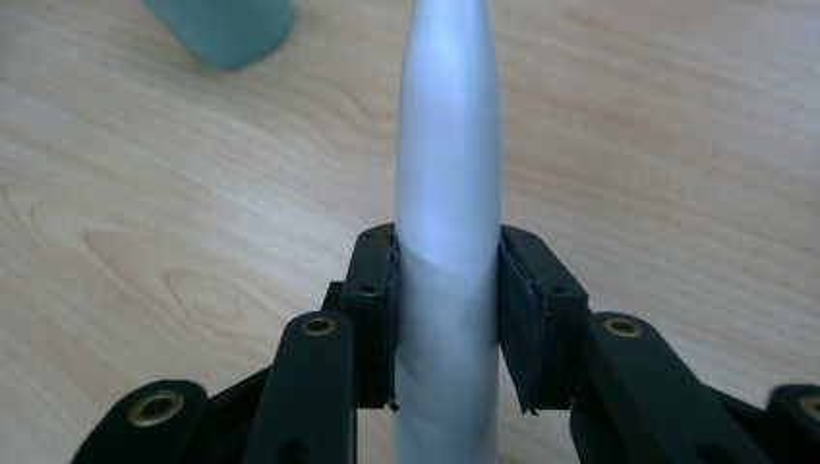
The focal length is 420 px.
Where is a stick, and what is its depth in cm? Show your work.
Position in the image: (447, 145)
Edges: (397, 232), (499, 232)
Span in pixels = 499 − 397 = 102 px
Real span ≈ 2.2 cm
Depth = focal length × real span / span in pixels = 420 × 2.2 / 102 = 9.1 cm
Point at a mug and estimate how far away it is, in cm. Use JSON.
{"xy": [227, 29], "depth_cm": 22.6}
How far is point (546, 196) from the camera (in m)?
0.191
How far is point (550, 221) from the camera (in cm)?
18.6
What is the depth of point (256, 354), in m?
0.177
